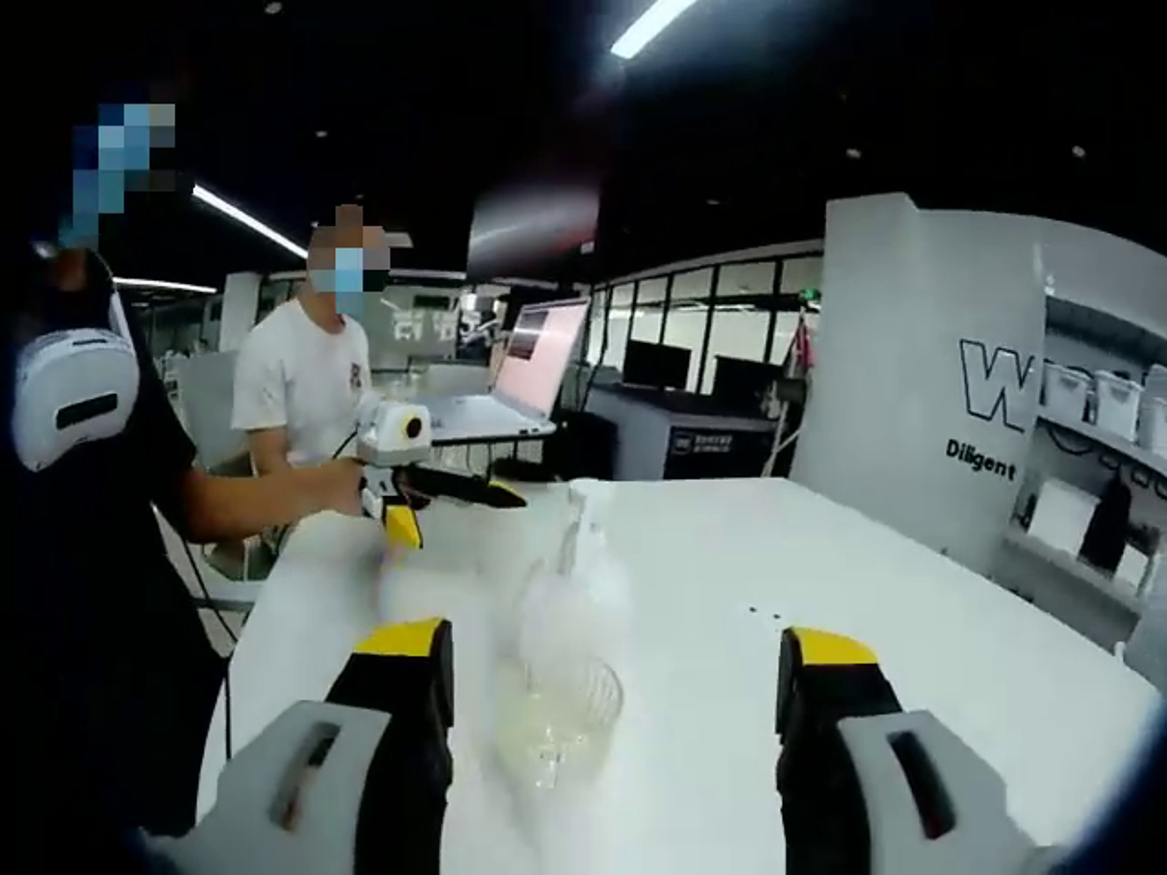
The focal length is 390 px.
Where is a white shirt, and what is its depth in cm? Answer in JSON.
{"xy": [301, 374], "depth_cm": 59.3}
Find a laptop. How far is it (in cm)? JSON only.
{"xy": [516, 409], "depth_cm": 75.6}
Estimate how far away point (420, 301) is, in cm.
407.8
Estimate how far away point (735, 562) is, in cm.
54.1
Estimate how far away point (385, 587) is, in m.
0.361
